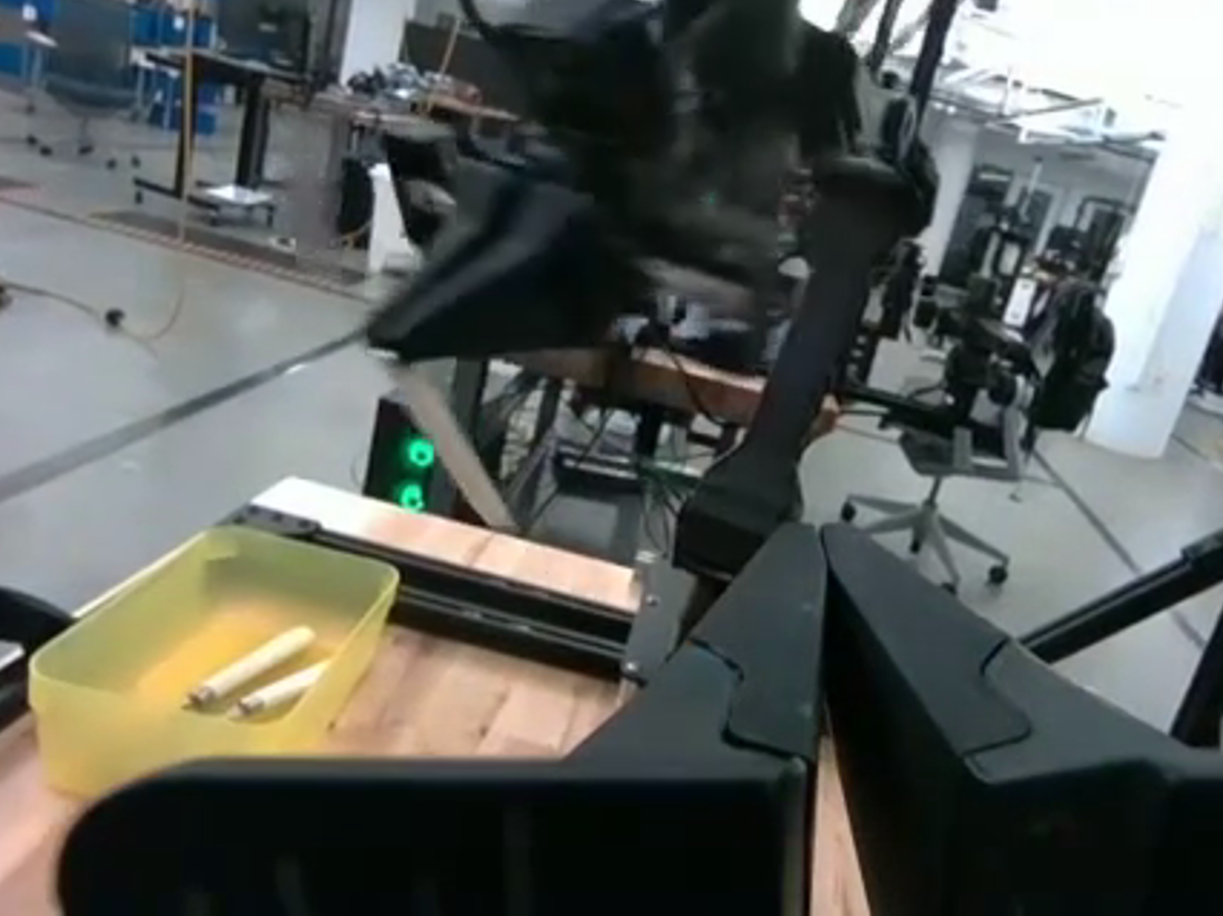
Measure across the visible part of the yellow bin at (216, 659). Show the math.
Real span ≈ 19.1 cm
Edge pixels: (30, 691), (388, 611)
Apparent span = sqrt((388 - 30)^2 + (691 - 611)^2) = 367 px
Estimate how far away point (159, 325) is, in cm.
374.4
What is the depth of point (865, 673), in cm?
8.0
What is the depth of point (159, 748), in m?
0.45
